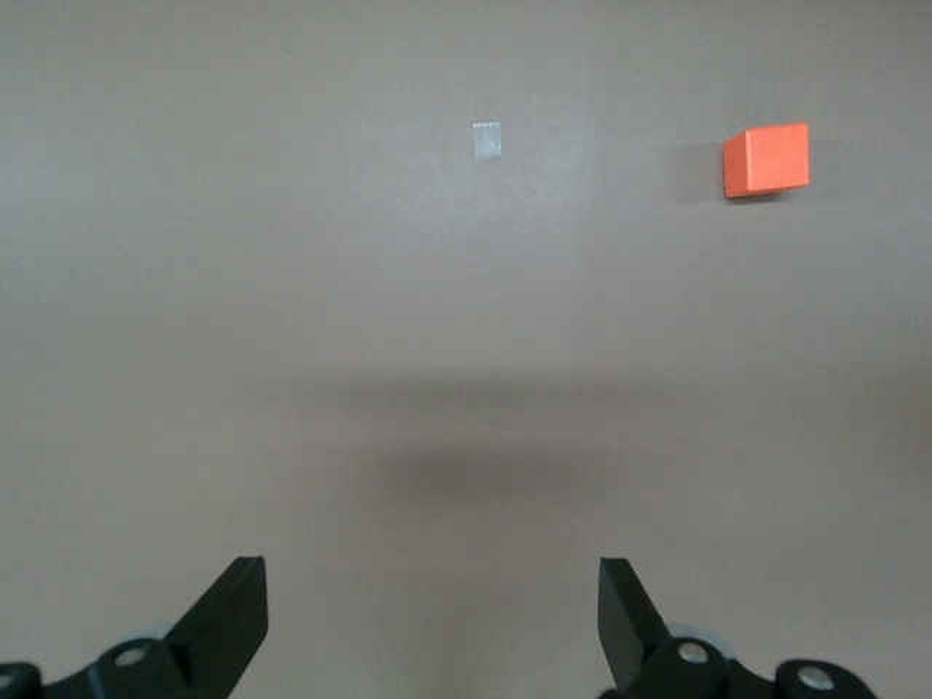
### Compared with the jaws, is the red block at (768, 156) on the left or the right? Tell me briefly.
Hmm, right.

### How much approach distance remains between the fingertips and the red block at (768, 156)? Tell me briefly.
The red block at (768, 156): 310 millimeters.

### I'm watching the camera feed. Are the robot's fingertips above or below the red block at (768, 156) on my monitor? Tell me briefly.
In the shot, the robot's fingertips are below the red block at (768, 156).

